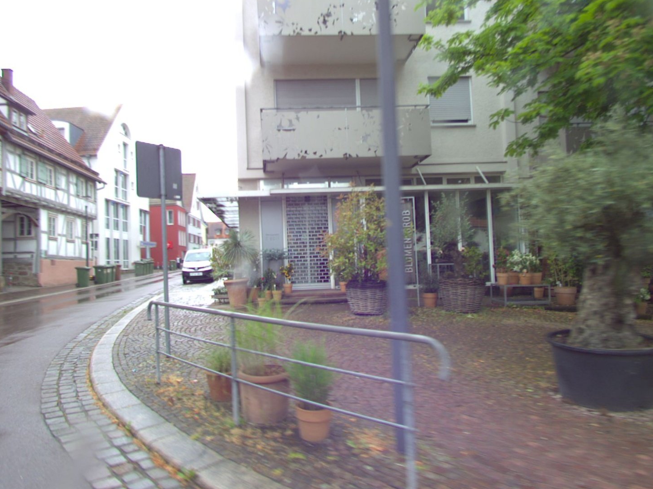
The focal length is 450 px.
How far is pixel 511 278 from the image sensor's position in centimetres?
921

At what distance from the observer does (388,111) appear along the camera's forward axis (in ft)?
10.5

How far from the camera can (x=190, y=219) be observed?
66.9 m

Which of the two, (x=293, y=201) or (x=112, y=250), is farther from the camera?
(x=112, y=250)

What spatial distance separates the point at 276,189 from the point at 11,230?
64.5 ft

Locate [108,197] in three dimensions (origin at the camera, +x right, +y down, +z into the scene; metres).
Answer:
(-18.57, -3.88, 36.97)

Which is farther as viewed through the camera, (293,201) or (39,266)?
(39,266)

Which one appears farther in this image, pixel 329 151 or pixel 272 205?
pixel 272 205

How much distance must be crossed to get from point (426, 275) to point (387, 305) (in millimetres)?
1241

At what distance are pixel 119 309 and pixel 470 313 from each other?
8.40 m

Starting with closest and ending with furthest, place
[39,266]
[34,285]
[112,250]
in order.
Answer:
[34,285] → [39,266] → [112,250]

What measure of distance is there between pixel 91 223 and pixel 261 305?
2458cm

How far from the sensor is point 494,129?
40.7 ft

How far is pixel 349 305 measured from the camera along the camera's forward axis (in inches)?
404

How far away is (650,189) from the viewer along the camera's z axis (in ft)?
13.3

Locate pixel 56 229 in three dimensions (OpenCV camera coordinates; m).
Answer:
(-15.68, -0.87, 24.86)

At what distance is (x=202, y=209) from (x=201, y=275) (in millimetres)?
52203

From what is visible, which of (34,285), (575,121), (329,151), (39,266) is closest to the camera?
(329,151)

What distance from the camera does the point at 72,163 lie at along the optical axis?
25708 millimetres

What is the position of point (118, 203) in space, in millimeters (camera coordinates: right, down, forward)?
(-18588, -3519, 38773)

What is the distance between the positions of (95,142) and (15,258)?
15760mm

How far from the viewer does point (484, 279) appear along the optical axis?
8.17m

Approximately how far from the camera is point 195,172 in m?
69.5
